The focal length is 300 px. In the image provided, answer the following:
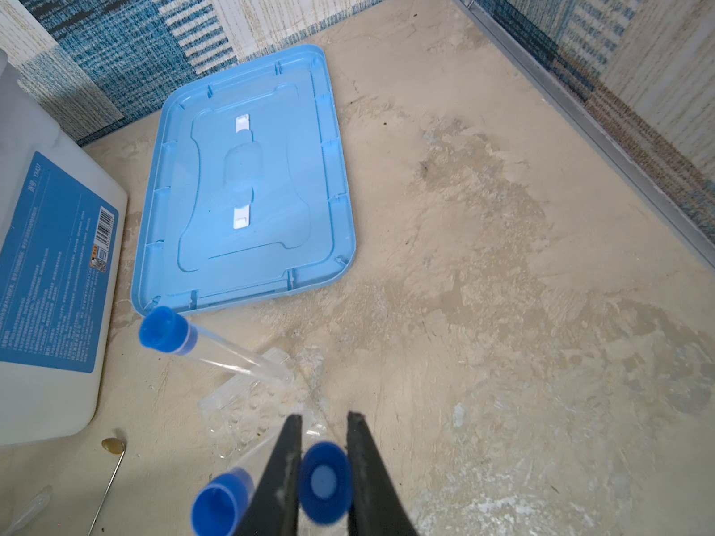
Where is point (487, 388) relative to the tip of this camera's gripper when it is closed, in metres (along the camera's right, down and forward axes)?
(0.108, 0.036, 0.148)

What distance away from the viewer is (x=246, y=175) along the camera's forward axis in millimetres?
348

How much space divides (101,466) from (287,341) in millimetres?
200

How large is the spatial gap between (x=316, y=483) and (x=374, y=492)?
0.021m

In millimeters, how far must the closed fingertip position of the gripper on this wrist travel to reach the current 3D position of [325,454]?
12

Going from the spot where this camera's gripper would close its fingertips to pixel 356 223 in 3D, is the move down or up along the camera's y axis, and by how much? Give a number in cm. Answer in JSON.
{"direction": "up", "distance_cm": 9.2}

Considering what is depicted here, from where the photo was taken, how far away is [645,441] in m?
0.220

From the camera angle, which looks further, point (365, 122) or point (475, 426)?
point (365, 122)

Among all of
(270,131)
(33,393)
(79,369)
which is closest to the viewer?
(33,393)

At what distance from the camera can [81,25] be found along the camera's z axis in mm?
359

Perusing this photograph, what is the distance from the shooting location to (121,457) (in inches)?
9.92

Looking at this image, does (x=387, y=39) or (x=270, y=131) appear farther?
(x=387, y=39)

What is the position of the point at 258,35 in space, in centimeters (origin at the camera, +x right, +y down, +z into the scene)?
(-15.4, -33.5, 44.7)

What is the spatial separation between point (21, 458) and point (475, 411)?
425 millimetres

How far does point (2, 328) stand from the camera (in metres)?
0.200

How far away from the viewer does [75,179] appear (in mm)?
287

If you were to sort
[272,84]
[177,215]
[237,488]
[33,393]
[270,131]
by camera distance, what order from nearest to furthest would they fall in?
[237,488], [33,393], [177,215], [270,131], [272,84]

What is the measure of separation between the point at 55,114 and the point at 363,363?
58.6 centimetres

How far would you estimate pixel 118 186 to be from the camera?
35.1cm

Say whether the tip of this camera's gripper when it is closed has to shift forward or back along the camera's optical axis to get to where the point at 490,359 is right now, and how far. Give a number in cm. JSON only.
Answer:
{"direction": "forward", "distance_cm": 15.5}

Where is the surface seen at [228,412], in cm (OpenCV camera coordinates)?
(-11.5, 11.9, 25.6)

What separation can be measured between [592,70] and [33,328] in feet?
1.935

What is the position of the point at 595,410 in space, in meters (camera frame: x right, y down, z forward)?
(0.162, 0.092, 0.230)

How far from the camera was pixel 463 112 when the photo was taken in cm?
34.4

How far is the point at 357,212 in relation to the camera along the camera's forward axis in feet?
1.031

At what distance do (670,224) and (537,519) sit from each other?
0.773 feet

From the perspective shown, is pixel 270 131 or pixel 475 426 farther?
pixel 270 131
